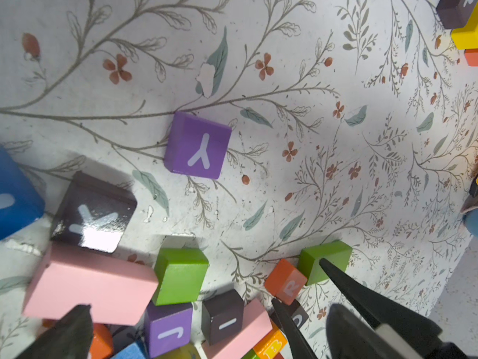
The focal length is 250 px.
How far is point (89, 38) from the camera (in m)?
0.107
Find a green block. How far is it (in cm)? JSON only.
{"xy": [182, 264], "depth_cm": 14.9}
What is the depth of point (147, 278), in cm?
14.3
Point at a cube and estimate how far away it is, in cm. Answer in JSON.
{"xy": [96, 209], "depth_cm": 11.5}
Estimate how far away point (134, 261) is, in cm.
15.0
